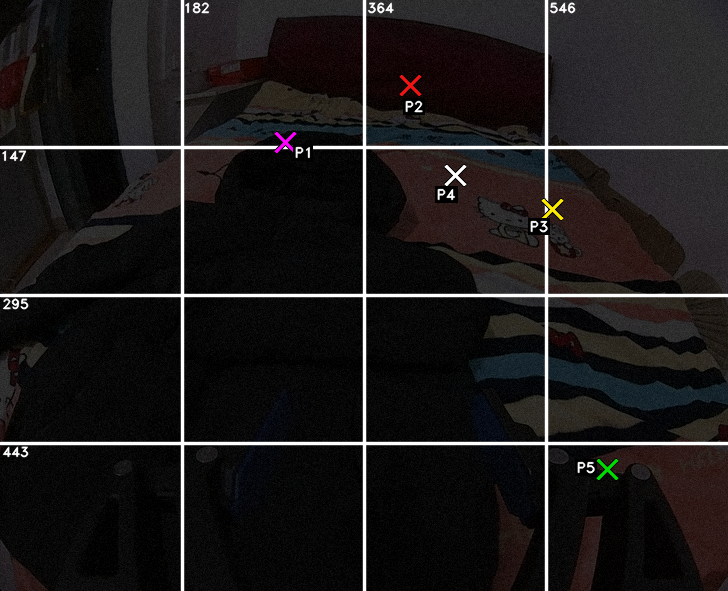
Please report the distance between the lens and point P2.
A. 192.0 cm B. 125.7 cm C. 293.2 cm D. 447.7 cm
B.
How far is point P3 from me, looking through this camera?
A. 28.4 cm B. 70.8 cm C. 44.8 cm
B.
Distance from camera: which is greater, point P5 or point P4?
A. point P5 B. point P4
B.
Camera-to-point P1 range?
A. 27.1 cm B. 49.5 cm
B.
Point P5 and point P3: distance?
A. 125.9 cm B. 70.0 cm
B.
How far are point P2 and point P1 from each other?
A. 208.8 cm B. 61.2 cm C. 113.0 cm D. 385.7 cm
C.
